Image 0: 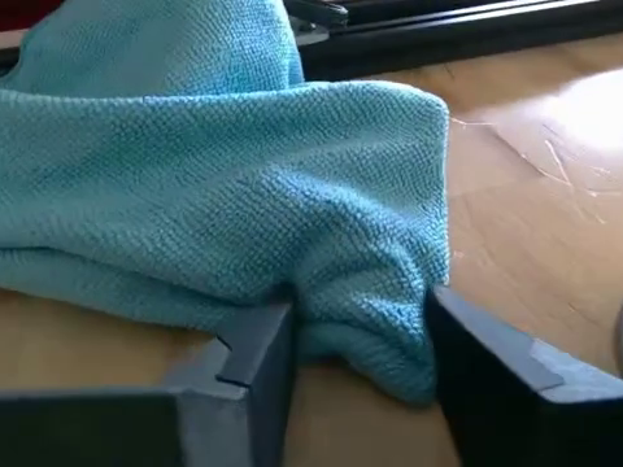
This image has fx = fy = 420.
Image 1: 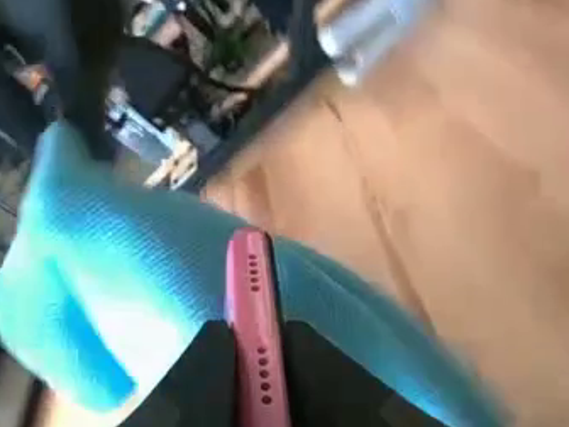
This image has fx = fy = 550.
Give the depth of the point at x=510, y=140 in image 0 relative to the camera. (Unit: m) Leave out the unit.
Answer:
0.167
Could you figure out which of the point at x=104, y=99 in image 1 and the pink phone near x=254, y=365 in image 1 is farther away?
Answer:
point at x=104, y=99 in image 1
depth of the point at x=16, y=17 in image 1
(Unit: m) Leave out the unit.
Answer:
0.183
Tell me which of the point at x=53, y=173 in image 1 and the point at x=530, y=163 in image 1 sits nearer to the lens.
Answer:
point at x=53, y=173 in image 1
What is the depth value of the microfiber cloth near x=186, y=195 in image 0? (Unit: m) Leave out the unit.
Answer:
0.111
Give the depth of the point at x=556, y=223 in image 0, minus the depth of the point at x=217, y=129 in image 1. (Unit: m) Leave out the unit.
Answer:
-0.543
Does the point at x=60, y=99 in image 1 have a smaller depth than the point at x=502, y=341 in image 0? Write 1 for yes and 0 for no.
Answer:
0
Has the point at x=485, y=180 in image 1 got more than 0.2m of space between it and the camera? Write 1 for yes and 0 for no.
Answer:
1
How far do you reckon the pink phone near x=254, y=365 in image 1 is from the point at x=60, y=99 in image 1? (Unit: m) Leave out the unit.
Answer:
0.140
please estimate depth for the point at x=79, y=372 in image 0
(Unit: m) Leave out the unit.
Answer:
0.109
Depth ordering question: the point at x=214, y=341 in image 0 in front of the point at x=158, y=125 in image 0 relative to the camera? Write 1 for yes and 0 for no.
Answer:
1
